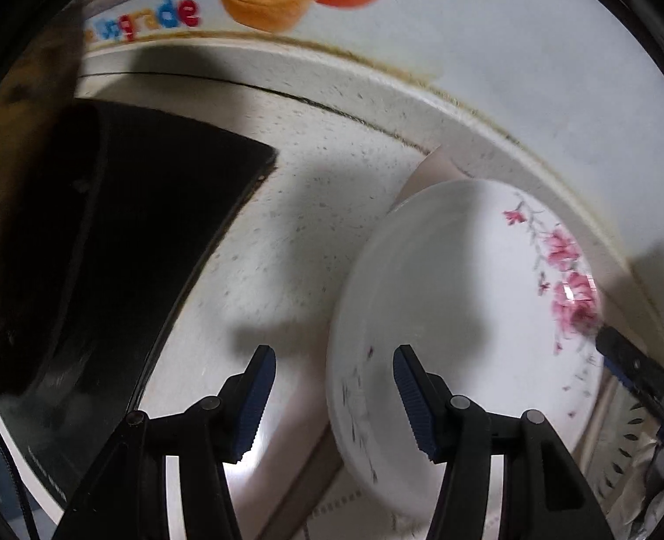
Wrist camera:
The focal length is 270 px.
So how far away from us is the spot at (174, 167) in this picture? Answer in a sentence.
Answer: As far as I can tell, the spot at (174, 167) is 174 mm from the camera.
How far into the scene is the spot at (369, 209), counting from the camera? Answer in a sentence.
Answer: The spot at (369, 209) appears at a camera distance of 187 mm.
Please tell me the depth of the spot at (268, 232) as seen from the camera. Answer in a sentence.
Answer: From the viewpoint of this photo, the spot at (268, 232) is 177 mm away.
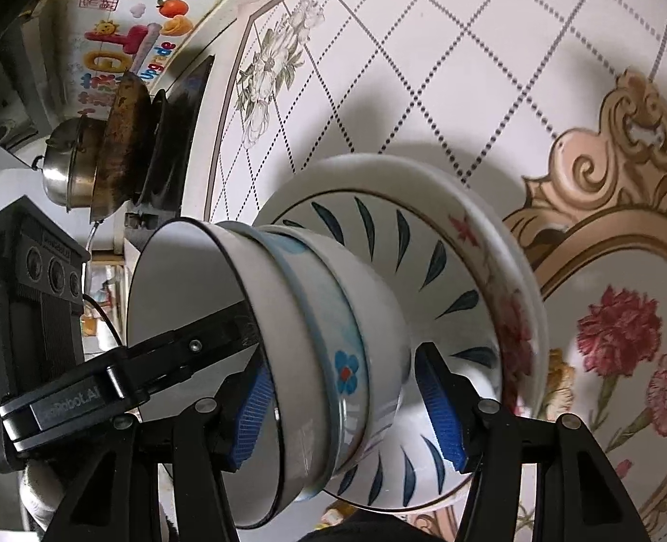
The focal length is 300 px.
So how far away from us is the spot at (387, 158) in this picture? Answer in a sentence.
Answer: As far as I can tell, the spot at (387, 158) is 124 mm from the camera.
How far into the scene is the spot at (440, 421), counting from the camera? Answer in a sentence.
Answer: The spot at (440, 421) appears at a camera distance of 80 mm.
Please tell me the depth of the spot at (246, 111) as seen from the camera. Answer in a sentence.
Answer: From the viewpoint of this photo, the spot at (246, 111) is 290 mm away.
